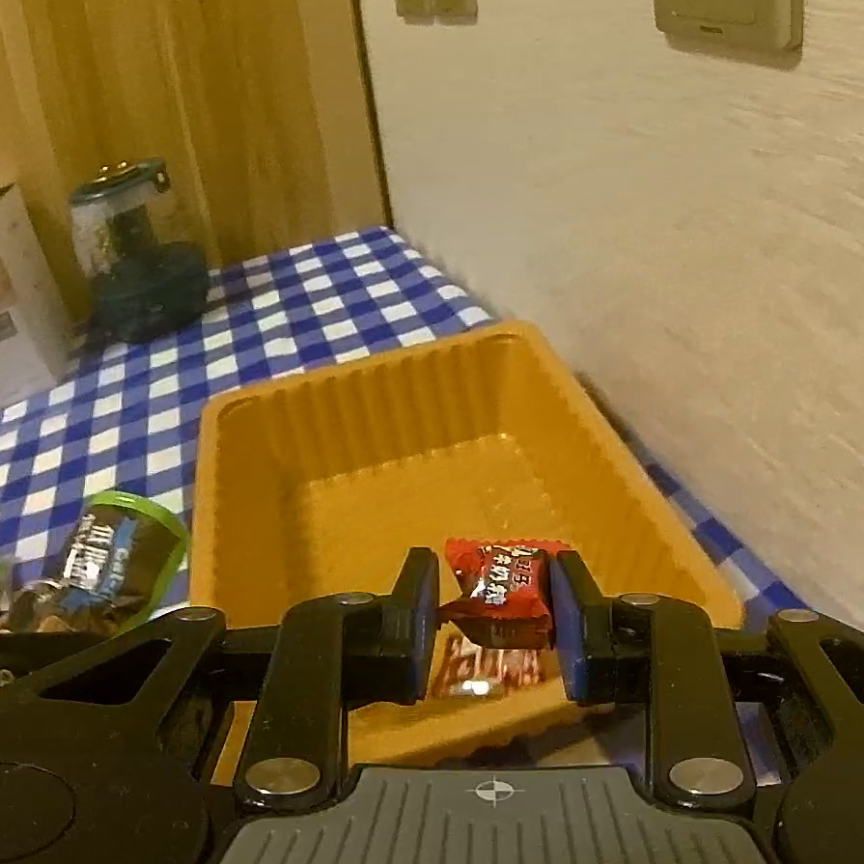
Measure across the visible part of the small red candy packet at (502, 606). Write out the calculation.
True size ≈ 2.2 cm
Endpoints: (499, 649), (507, 540)
Size in the image = √((507 − 499)² + (649 − 540)²) = 109 px
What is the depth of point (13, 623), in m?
0.156
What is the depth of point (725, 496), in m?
0.372
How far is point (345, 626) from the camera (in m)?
0.091
